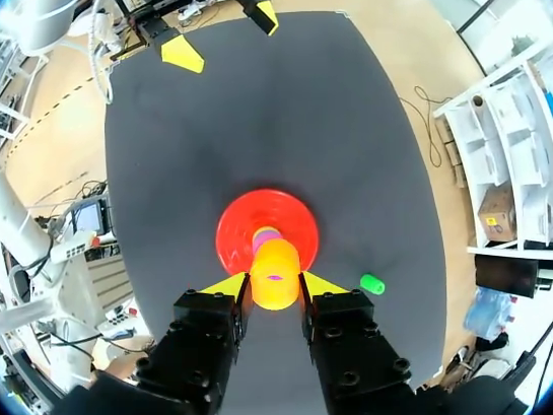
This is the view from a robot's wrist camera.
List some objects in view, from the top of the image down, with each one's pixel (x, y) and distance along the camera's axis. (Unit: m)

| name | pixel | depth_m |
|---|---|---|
| cardboard box | [441, 125] | 1.200 |
| cardboard box | [452, 149] | 1.172 |
| cardboard box | [459, 171] | 1.151 |
| red plate | [254, 210] | 0.342 |
| green cylinder | [370, 283] | 0.340 |

